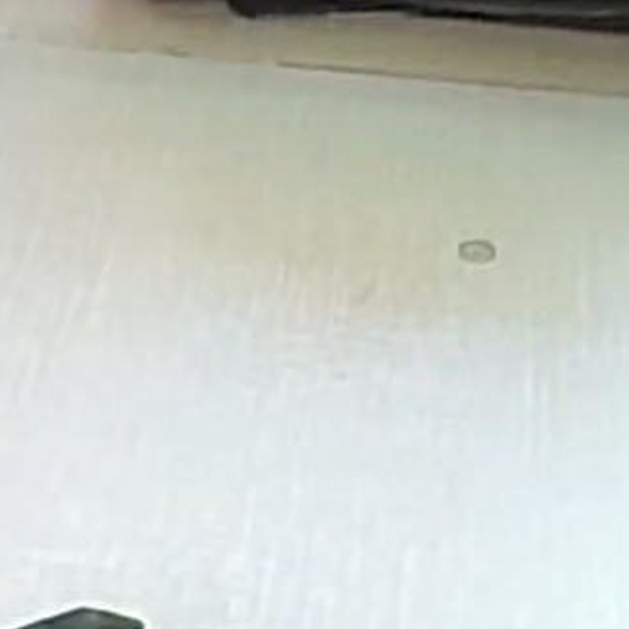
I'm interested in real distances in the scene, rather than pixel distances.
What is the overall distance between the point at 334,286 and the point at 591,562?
14.6cm

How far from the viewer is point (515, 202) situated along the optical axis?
592 millimetres

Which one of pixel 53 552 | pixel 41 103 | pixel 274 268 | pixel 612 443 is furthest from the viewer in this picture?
pixel 41 103

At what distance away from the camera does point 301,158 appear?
61.4cm

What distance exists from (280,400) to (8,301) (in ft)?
0.356

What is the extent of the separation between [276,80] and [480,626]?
299mm

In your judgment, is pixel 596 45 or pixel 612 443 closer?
pixel 612 443

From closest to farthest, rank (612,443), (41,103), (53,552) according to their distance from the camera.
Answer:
(53,552) → (612,443) → (41,103)

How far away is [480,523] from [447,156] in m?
0.196

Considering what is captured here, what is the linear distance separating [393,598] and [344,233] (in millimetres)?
173

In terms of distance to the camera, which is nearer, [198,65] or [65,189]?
[65,189]

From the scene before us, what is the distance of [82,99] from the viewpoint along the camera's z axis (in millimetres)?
637

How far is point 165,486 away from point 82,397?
4.7 centimetres

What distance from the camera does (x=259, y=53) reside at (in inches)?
26.46

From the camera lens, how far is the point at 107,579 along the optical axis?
0.450m

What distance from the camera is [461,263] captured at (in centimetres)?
56.8

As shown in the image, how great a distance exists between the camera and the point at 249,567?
455 mm

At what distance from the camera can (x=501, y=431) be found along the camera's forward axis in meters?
0.499

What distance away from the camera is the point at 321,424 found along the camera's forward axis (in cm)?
49.5

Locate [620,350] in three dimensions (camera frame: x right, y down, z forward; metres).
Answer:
(0.107, 0.012, 0.535)

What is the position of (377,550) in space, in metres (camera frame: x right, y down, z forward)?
(0.019, 0.072, 0.460)

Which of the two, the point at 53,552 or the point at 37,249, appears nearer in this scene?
the point at 53,552

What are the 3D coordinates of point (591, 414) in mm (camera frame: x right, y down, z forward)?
(92, 33, 510)
